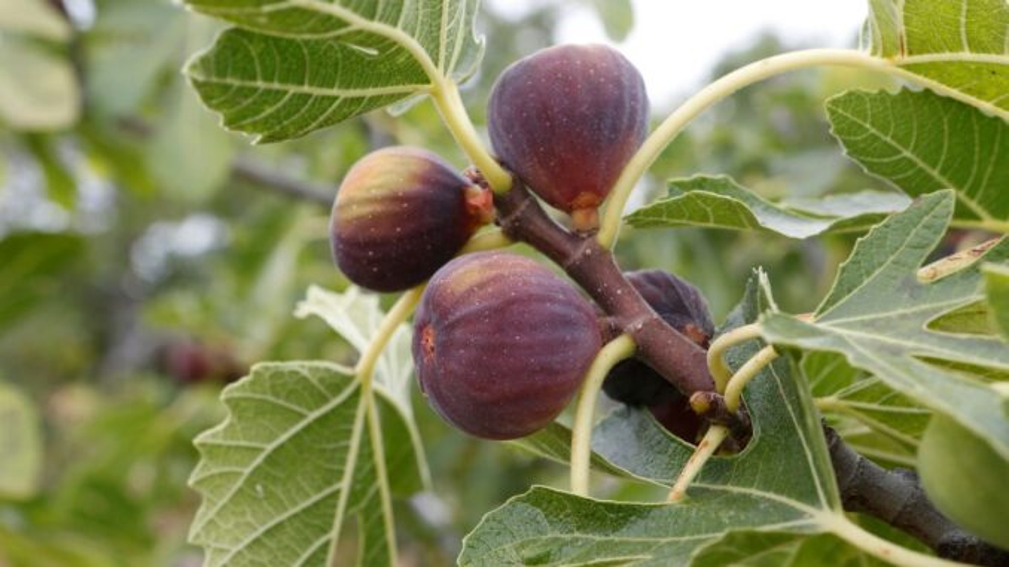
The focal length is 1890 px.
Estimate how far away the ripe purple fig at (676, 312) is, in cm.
45.3
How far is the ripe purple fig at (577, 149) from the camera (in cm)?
43.6
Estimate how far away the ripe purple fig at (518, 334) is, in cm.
41.5
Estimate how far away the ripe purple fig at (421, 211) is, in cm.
44.8
